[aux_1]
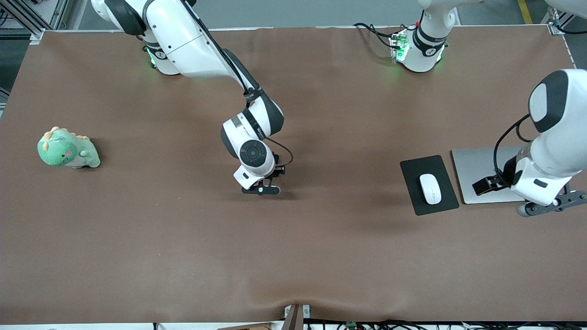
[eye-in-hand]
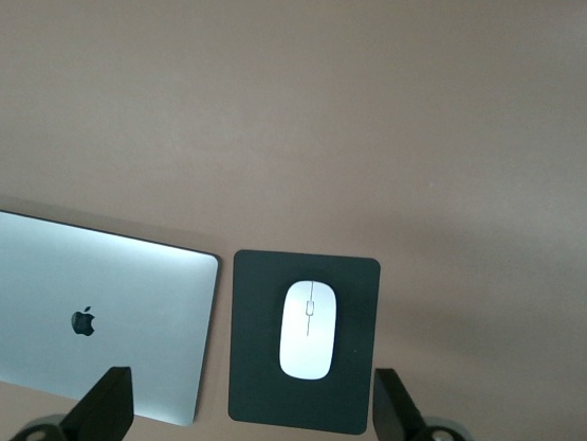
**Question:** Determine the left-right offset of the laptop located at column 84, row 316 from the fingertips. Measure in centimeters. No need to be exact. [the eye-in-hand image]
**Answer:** 22 to the left

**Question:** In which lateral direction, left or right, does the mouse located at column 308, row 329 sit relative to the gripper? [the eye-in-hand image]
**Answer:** right

